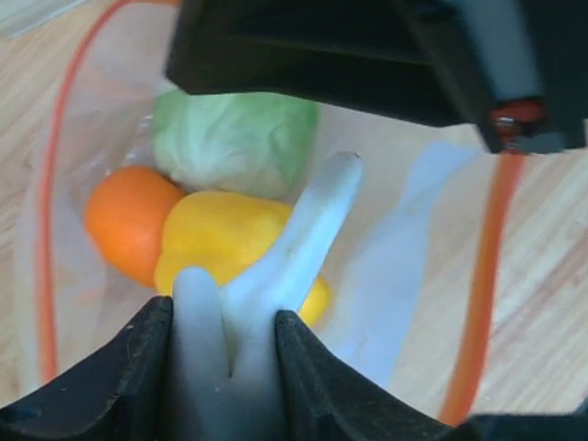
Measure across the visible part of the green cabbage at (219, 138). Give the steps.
Physical size: about 8.7 cm
Edges: (152, 130), (311, 151)
Size in pixels = sqrt((311 - 152)^2 + (151 - 130)^2) = 160 px
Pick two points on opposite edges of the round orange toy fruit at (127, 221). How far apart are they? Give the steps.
Physical size: about 5.6 cm
Edges: (113, 264), (145, 168)
Size in pixels = sqrt((145 - 113)^2 + (264 - 168)^2) = 101 px
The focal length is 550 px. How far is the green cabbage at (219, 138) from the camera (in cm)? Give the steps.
Distance = focal length * physical size / size in pixels = 550 * 8.7 / 160 = 29.9 cm
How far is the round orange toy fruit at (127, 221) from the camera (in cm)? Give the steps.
Distance = focal length * physical size / size in pixels = 550 * 5.6 / 101 = 30.5 cm
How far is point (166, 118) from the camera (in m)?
0.299
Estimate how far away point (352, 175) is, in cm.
16.0
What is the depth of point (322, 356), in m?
0.105
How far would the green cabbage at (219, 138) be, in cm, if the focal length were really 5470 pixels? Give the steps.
Distance = focal length * physical size / size in pixels = 5470 * 8.7 / 160 = 297.4 cm
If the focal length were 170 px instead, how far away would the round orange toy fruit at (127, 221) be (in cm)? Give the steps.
Distance = focal length * physical size / size in pixels = 170 * 5.6 / 101 = 9.4 cm
